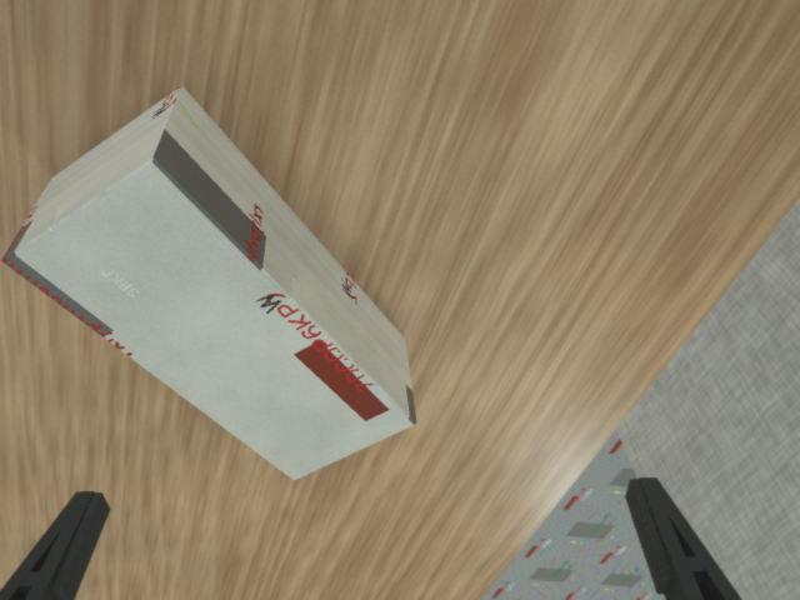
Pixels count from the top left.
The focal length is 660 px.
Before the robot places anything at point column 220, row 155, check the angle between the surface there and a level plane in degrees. 90
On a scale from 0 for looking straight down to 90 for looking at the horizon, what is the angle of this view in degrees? 41
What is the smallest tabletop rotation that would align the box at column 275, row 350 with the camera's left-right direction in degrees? 59
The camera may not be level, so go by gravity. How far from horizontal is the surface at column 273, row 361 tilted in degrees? 0
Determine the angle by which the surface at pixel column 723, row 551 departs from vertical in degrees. 0
